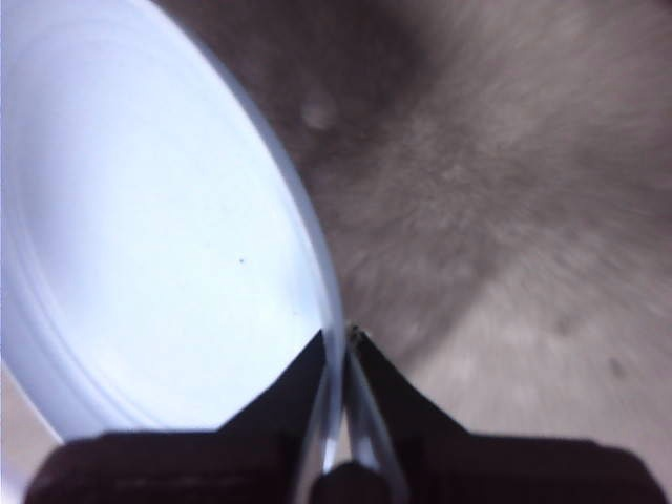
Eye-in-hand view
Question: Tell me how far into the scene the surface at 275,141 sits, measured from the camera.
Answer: Roughly 5.7 inches.

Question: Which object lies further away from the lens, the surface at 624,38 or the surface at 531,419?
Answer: The surface at 531,419.

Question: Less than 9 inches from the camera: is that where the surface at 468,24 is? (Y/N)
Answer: Y.

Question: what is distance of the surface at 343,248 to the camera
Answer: Roughly 7.5 inches.

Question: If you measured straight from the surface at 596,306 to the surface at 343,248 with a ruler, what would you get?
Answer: Roughly 3.8 inches.

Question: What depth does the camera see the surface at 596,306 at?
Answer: Roughly 6.8 inches.

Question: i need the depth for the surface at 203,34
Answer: Roughly 7.1 inches.

